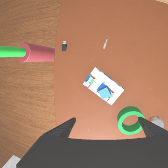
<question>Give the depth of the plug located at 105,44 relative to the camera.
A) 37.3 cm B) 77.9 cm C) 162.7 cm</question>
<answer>A) 37.3 cm</answer>
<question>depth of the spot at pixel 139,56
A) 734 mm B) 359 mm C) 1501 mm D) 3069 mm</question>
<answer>B) 359 mm</answer>
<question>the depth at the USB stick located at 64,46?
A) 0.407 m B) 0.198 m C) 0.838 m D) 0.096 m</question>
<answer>A) 0.407 m</answer>
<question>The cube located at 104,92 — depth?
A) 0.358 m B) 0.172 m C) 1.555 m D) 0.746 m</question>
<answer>A) 0.358 m</answer>
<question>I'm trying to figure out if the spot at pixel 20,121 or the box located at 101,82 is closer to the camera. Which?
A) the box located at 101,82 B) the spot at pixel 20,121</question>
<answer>A) the box located at 101,82</answer>
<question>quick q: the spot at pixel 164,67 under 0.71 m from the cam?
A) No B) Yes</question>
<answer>B) Yes</answer>
